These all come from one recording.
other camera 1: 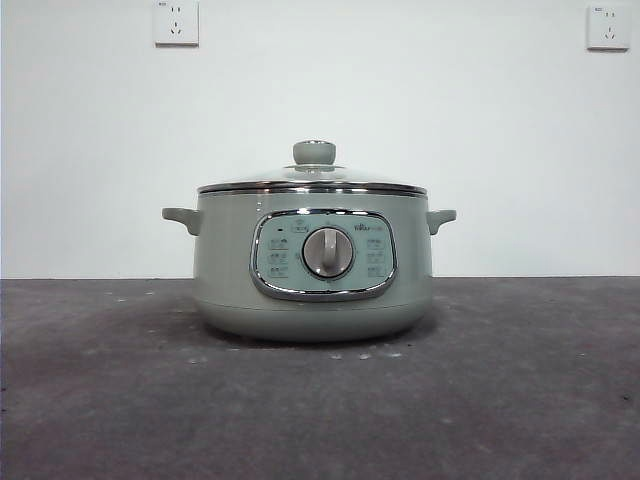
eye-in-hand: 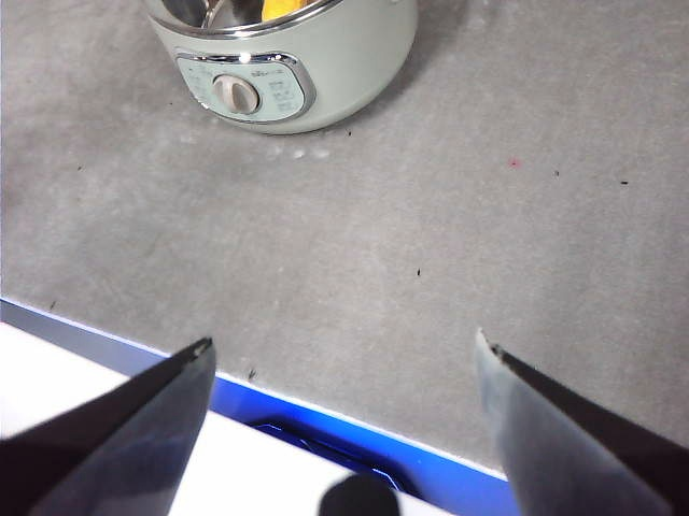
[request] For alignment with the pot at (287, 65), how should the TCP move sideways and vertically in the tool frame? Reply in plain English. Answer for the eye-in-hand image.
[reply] 2.1 inches left and 2.9 inches up should do it.
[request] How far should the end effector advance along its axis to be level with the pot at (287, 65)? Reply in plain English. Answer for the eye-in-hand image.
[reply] I'd say 11.9 inches.
